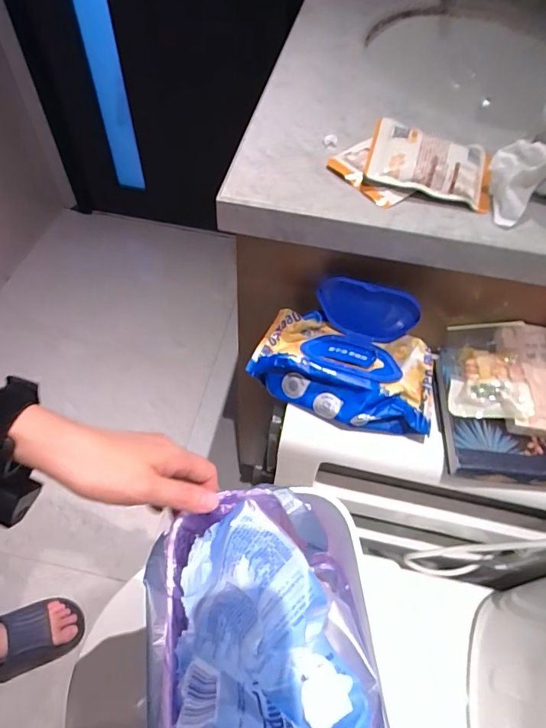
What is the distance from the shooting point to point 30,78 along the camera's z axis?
4.395 feet

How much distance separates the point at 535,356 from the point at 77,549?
3.299ft

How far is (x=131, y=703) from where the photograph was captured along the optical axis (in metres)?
0.493

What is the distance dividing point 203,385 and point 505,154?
3.457 ft

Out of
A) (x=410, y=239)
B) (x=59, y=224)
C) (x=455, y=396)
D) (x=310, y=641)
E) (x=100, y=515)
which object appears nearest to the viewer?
(x=310, y=641)

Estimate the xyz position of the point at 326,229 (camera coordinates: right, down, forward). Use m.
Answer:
(0.052, -0.130, 0.411)

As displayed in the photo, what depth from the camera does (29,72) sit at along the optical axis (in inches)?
52.45

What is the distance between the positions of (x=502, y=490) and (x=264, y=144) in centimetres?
45.0

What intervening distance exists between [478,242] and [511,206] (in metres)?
0.050

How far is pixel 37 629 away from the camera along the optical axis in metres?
0.856

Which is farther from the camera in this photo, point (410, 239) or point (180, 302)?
point (180, 302)

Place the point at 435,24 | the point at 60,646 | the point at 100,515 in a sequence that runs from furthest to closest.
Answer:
the point at 100,515, the point at 60,646, the point at 435,24

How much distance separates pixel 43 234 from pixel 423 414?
5.542ft

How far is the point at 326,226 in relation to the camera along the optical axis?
0.409 meters

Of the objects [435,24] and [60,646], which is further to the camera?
[60,646]

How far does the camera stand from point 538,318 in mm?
478

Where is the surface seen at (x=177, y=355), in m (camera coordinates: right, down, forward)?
(-0.309, -0.026, 1.389)

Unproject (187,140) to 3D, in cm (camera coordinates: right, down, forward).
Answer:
(-26.8, -70.4, 134.7)

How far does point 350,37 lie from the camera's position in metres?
0.667

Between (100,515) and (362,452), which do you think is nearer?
(362,452)

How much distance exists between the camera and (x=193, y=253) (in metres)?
1.580

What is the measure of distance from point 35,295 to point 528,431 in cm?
155.5

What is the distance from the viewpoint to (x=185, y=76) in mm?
1041
